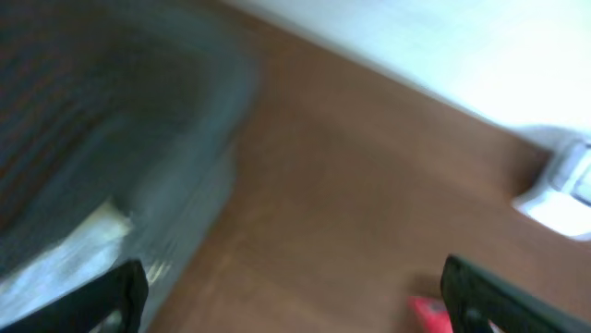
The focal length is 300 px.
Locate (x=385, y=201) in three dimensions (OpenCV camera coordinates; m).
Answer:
(0.146, 0.055, 0.490)

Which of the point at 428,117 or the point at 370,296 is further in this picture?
the point at 428,117

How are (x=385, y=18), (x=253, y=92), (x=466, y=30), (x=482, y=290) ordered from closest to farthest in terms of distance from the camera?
(x=482, y=290) → (x=466, y=30) → (x=385, y=18) → (x=253, y=92)

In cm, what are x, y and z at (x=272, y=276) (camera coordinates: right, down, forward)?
(-3.4, 15.8, 43.7)

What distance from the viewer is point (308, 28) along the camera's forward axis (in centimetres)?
56.3

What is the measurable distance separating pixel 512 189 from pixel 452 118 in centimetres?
15.7

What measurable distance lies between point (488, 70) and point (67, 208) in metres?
0.661

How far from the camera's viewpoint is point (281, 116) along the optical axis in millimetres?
535

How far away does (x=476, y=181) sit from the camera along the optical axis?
51.2 cm

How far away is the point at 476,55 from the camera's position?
17.78 inches

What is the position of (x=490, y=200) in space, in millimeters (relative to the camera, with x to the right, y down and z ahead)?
(328, 55, 501)

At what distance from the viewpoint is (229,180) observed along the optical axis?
485 millimetres

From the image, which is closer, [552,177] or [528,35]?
[528,35]

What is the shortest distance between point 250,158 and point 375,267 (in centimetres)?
26.1

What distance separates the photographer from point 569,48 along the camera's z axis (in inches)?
15.13

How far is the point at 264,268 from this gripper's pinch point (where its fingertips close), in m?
0.366

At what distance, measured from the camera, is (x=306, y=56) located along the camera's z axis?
586 mm

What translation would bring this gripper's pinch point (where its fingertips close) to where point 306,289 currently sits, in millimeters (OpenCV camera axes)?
(15, 142, 338)

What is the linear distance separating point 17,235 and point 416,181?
59.9 centimetres

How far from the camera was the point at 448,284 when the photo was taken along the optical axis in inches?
3.59

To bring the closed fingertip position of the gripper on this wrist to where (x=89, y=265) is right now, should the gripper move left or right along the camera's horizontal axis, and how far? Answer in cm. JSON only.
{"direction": "left", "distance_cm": 23.1}

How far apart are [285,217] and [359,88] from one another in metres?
0.282

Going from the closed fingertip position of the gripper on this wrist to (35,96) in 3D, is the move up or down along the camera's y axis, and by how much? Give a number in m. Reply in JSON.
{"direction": "up", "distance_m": 0.121}

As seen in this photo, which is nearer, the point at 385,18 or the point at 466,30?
the point at 466,30

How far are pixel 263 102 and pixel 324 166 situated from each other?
0.161m

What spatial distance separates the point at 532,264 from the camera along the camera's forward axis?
466mm

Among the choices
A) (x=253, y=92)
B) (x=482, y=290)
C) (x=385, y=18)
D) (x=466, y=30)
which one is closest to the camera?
(x=482, y=290)
